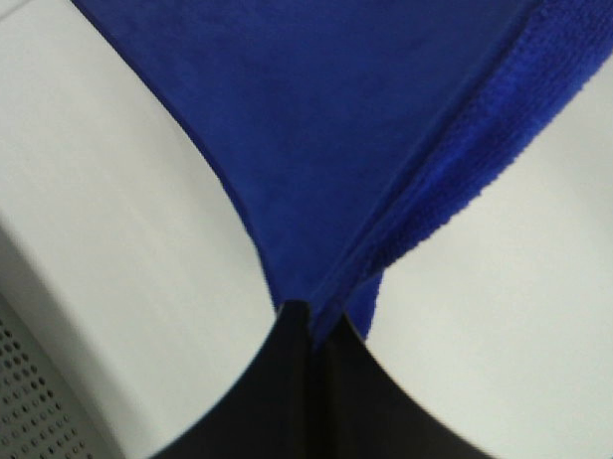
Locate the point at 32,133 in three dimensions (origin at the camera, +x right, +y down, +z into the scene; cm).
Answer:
(-20.9, -7.3, 37.6)

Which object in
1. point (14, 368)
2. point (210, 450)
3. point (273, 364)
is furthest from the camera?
point (14, 368)

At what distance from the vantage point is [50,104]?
37.6 centimetres

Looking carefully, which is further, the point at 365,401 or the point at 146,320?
the point at 146,320

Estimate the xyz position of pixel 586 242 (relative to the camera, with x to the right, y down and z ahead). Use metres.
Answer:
(0.211, 0.010, 0.374)

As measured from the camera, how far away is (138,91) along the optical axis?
0.376 metres

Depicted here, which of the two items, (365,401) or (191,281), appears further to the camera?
(191,281)

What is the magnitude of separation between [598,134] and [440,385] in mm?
226

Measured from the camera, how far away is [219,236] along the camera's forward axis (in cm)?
37.4

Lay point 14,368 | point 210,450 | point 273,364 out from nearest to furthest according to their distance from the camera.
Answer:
point 210,450
point 273,364
point 14,368

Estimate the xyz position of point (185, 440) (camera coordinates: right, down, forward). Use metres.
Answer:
(-0.016, 0.028, 0.066)

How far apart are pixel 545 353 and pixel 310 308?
32.4cm

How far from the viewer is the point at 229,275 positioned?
37.4 centimetres

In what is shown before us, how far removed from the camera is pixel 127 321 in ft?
1.225

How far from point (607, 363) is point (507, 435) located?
9.2cm

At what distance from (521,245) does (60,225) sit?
0.349 m

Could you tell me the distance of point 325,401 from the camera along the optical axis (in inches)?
3.31

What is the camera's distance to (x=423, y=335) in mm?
373

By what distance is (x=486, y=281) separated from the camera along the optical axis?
1.225ft

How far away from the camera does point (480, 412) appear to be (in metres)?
0.373

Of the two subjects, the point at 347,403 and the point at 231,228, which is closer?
the point at 347,403

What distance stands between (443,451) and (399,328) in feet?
1.045

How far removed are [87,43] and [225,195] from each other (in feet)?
0.523
